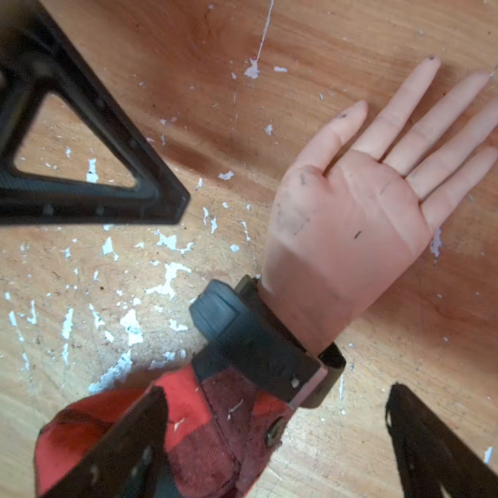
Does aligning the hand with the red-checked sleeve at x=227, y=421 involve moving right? No.
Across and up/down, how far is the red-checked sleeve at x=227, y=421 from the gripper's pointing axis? Left by 2.4 cm, down by 3.6 cm.
